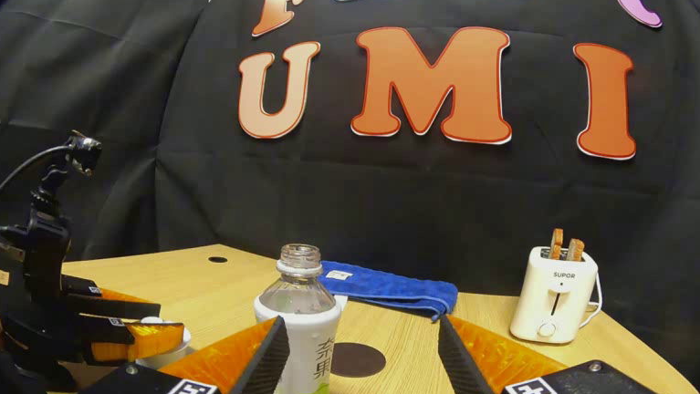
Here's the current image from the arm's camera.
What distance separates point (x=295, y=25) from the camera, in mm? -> 704 mm.
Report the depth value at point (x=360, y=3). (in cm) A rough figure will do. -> 62 cm.
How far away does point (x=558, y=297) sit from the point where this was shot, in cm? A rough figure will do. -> 32 cm.
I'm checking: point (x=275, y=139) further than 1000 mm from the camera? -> No.
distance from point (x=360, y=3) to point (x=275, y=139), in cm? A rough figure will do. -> 49 cm.
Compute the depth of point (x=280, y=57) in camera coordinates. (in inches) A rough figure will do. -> 28 in.
